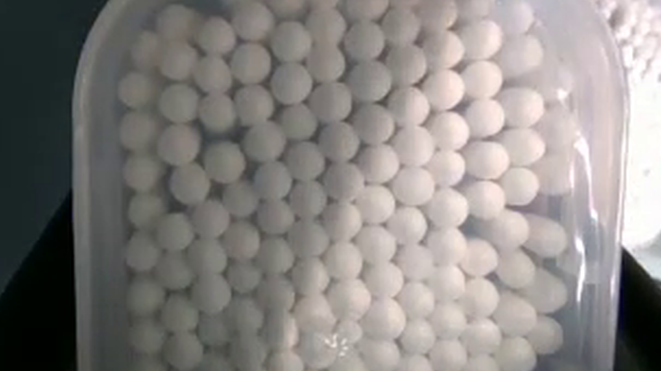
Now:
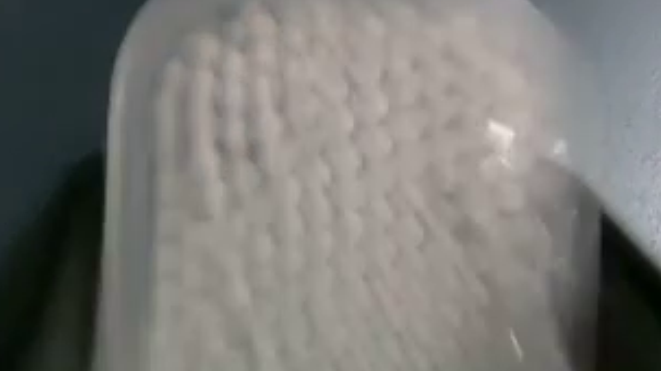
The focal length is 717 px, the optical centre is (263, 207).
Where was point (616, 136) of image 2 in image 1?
hidden
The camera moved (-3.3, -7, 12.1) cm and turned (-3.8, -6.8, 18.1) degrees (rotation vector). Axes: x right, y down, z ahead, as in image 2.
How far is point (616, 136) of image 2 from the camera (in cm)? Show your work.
Match in image 1: hidden, so can't triangulate
Depth by eye ≈ 17.2 cm
